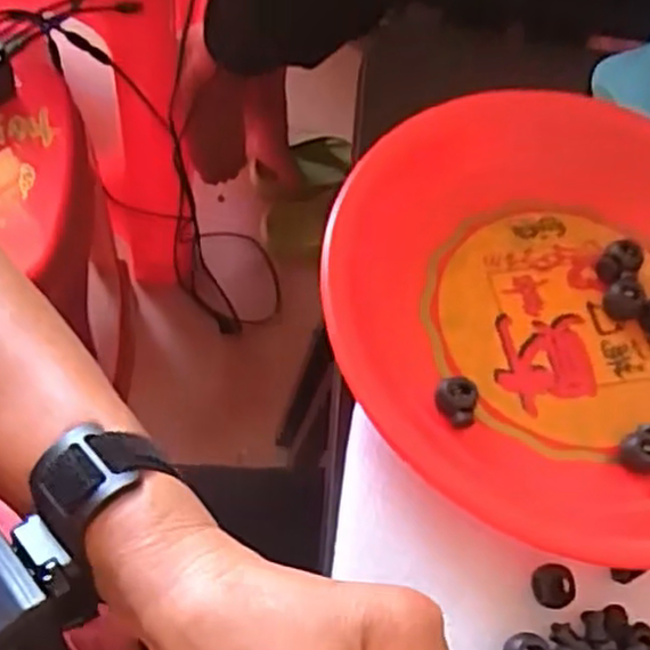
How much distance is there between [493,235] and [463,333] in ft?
0.195

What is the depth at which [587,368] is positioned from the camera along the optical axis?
1.282ft

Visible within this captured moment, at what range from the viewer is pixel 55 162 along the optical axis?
0.795 metres

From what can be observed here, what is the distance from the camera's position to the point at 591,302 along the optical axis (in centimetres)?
40.9

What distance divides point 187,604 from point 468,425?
0.516 ft

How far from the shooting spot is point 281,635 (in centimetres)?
23.3

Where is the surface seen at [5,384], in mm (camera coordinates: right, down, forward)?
(-123, 23, 309)

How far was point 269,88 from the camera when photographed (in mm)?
1227

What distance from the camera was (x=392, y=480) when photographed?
344 millimetres

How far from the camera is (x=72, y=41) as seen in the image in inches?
33.85

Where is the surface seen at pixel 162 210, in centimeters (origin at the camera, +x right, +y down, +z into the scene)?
(-20.3, -13.3, 104.7)

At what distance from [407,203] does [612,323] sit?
109 mm

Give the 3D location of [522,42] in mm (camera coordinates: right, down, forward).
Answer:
(105, -148, 510)

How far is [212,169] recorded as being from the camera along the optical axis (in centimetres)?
115.5

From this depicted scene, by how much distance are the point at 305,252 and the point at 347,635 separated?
3.483 ft

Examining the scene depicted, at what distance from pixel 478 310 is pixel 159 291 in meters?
0.849

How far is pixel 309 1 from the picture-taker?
834mm
